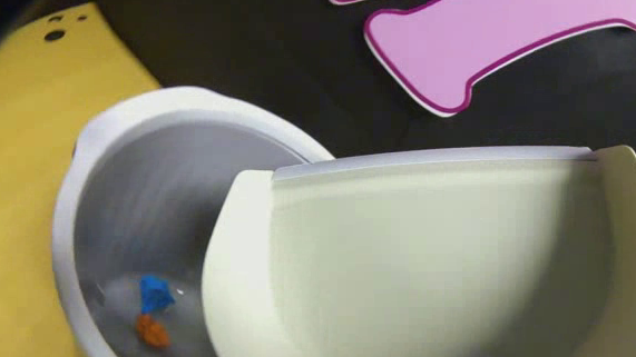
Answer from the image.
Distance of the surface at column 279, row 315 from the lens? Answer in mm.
I'd say 160 millimeters.
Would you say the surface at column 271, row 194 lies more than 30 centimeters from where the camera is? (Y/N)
N
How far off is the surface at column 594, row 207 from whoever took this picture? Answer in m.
Approximately 0.129 meters.
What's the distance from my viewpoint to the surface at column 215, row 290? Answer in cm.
I'd say 14.2 centimeters.
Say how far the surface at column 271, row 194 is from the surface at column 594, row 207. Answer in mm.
Best guess: 163 millimeters.
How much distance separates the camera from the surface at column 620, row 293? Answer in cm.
That's 10.4 centimeters.
